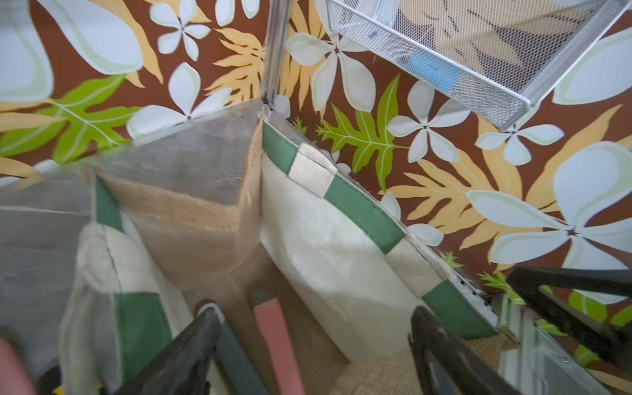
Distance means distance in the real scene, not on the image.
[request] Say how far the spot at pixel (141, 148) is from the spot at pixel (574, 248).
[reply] Best guess: 76.0 cm.
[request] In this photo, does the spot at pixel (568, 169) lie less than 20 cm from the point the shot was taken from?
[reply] no
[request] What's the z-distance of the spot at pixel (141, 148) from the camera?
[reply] That's 40.6 cm.
